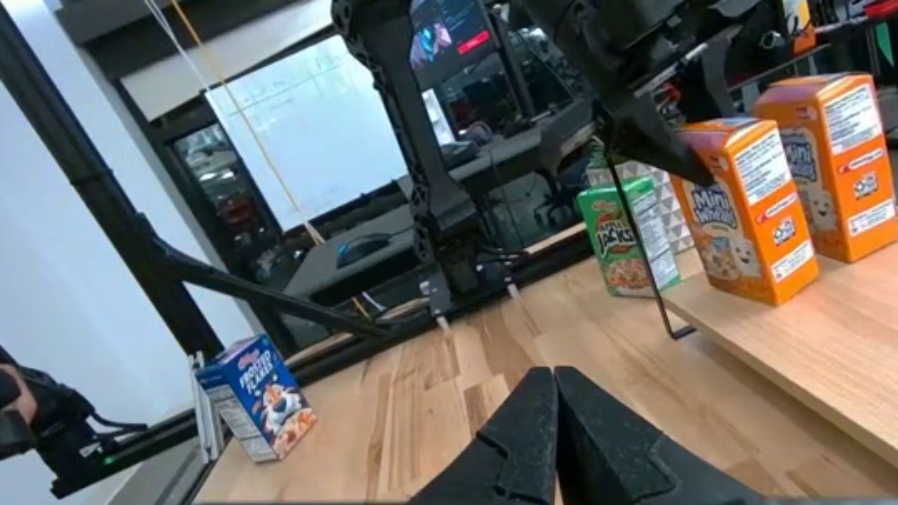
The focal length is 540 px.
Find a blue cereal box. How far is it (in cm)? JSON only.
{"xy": [247, 379], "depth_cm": 56.9}
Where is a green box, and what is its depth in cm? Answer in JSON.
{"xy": [617, 250], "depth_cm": 58.9}
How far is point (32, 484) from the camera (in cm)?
214.8
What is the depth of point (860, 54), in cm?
311.0
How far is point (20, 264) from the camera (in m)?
2.379
